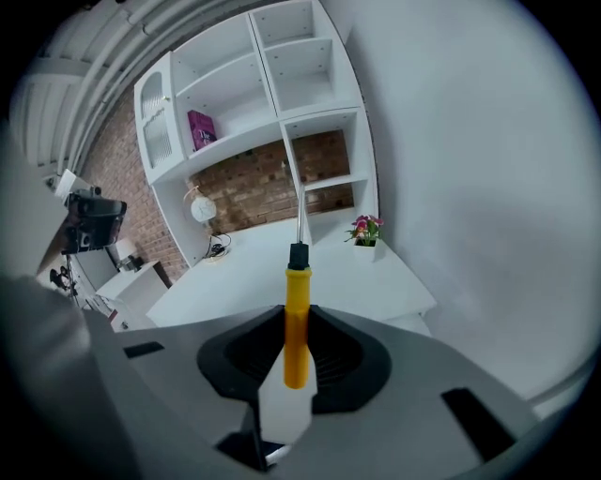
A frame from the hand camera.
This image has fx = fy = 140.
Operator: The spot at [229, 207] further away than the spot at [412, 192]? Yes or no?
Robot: Yes.
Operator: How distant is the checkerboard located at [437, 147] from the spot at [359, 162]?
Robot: No checkerboard visible.
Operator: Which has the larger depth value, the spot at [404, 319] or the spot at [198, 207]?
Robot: The spot at [198, 207].
